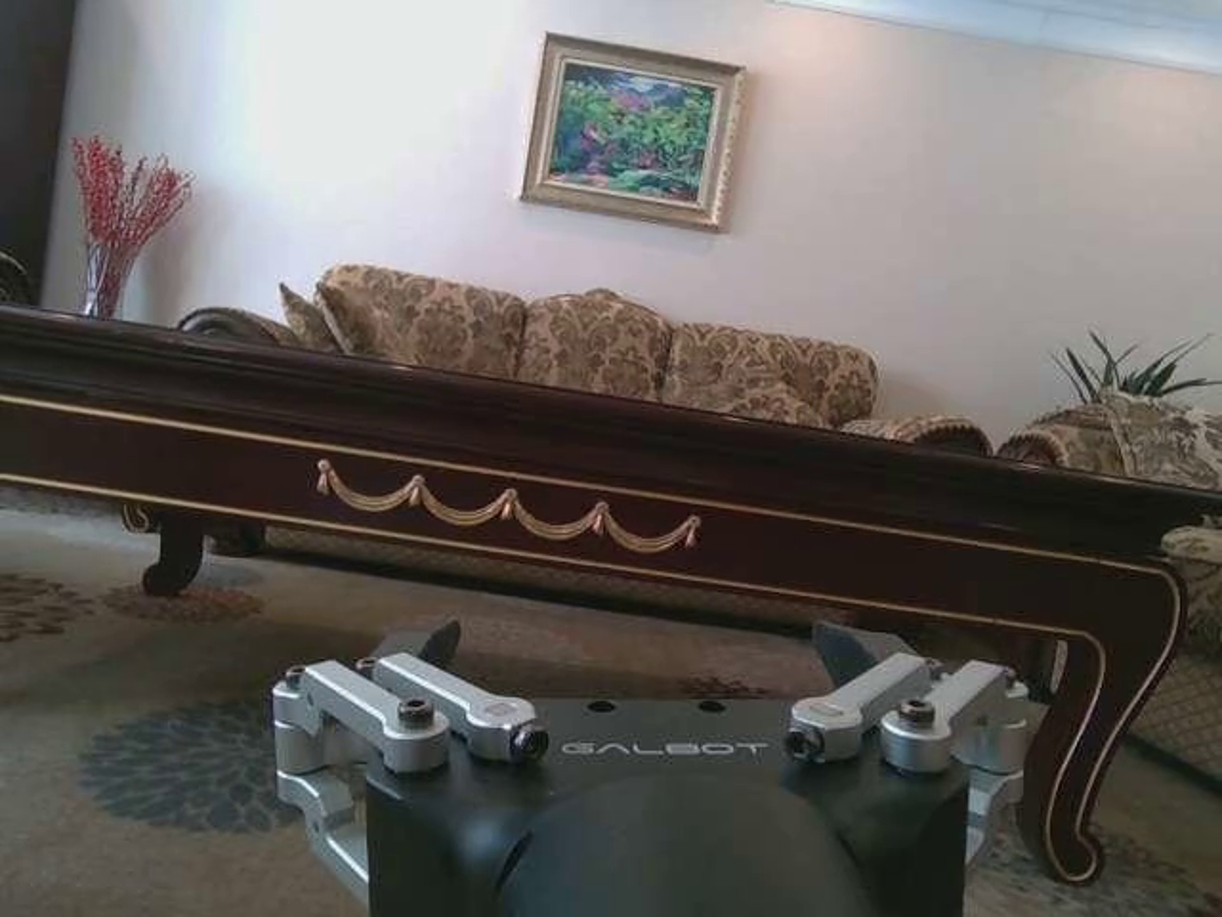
Input: Determine the physical width of the framed painting seen at column 632, row 128. (Unit: m) Digits only.
Output: 0.80
